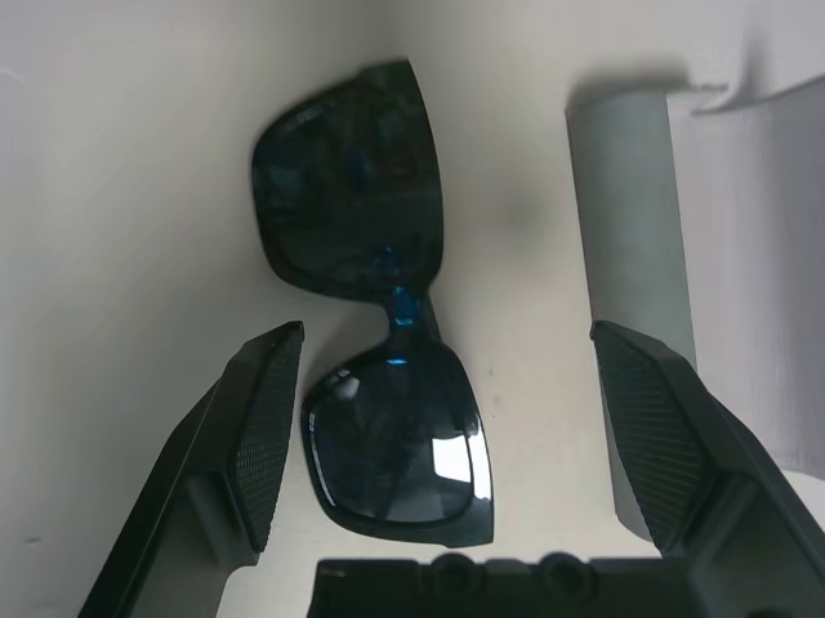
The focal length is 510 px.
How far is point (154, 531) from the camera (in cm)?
7.4
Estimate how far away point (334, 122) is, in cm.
15.5
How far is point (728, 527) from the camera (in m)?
0.076
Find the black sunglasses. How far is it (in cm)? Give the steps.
Pixel: (375, 298)
Edge pixels: (329, 88), (408, 542)
Size in the image = √((408 − 329)² + (542 − 88)²) = 461 px
Physical size ≈ 14.5 cm
Distance from the camera = focal length × physical size ÷ size in the image = 510 × 14.5 ÷ 461 = 16.0 cm
